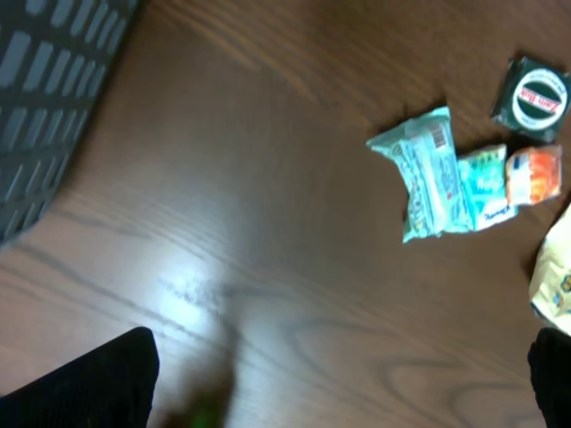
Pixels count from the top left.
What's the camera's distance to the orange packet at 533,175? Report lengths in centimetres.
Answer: 35.4 centimetres
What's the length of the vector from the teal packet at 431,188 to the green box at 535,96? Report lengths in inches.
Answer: 5.3 inches
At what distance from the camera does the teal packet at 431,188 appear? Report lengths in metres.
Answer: 0.359 metres
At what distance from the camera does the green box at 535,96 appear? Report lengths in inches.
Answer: 14.5 inches
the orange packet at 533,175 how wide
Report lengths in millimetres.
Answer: 53 millimetres
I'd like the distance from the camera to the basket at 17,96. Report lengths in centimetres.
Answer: 20.1 centimetres
